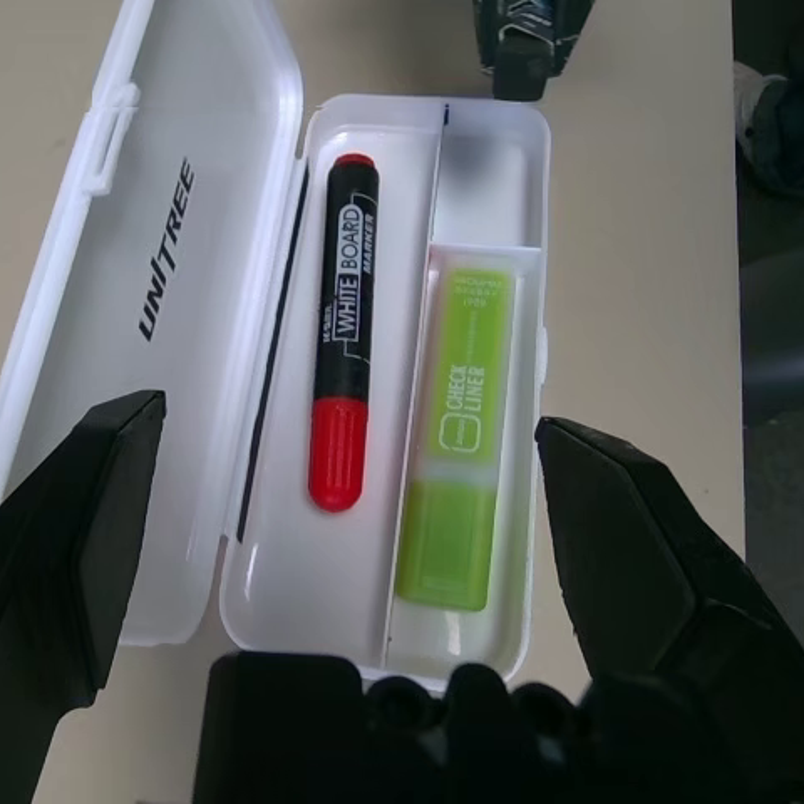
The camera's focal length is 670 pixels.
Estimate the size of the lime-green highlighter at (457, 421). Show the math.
True size: about 10.8 cm
Edges: (439, 606), (473, 268)
Size in pixels = sqrt((473 - 439)^2 + (606 - 268)^2) = 340 px
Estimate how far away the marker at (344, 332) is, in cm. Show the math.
True size: about 1.6 cm
Edges: (321, 331), (371, 334)
Size in pixels = sqrt((371 - 321)^2 + (334 - 331)^2) = 50 px
Depth = focal length * true size / size in pixels = 670 * 1.6 / 50 = 21.4 cm
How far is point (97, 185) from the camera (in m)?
0.137
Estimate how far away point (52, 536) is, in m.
0.082
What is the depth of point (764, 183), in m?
1.013
